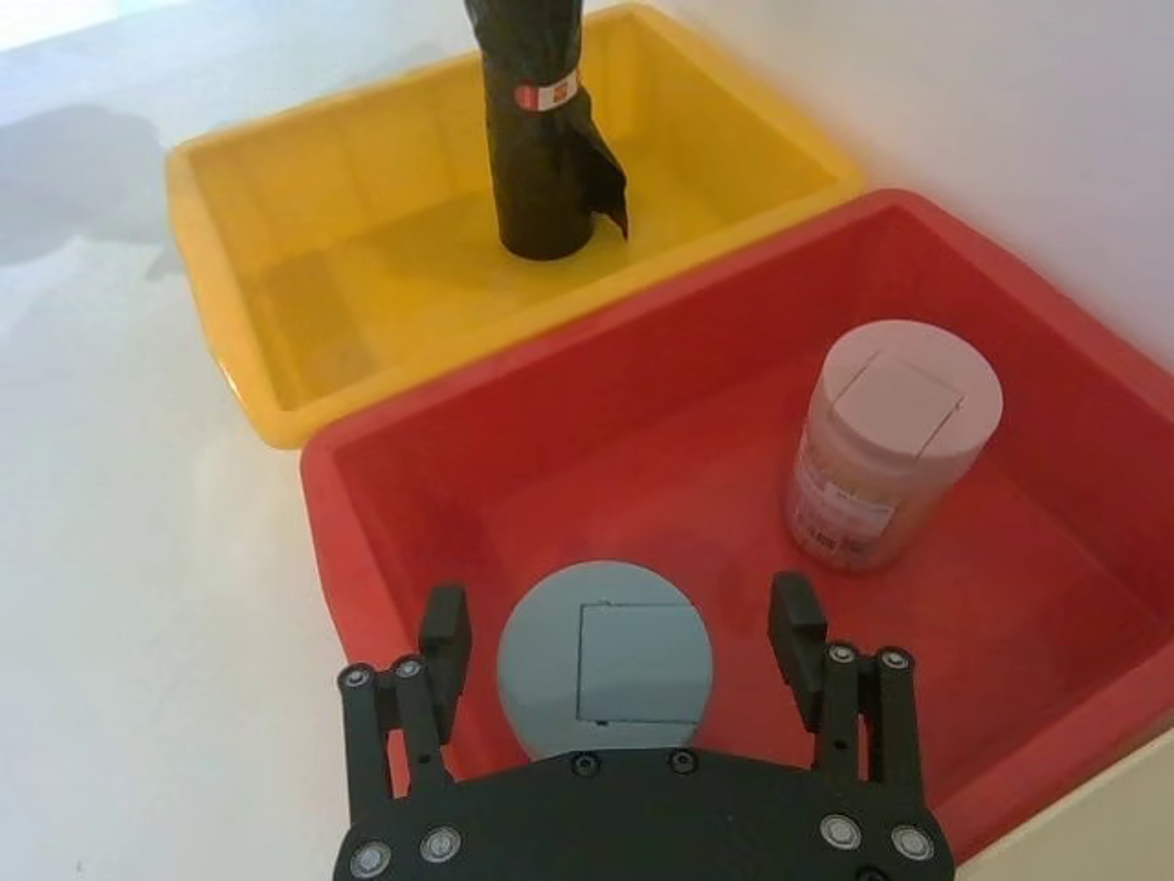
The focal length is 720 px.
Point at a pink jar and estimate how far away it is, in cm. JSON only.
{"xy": [894, 443], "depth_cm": 19.1}
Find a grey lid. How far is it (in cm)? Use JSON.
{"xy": [606, 663], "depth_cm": 15.9}
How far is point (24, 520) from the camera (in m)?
0.290
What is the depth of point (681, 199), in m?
0.365
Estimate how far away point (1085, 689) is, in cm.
22.5
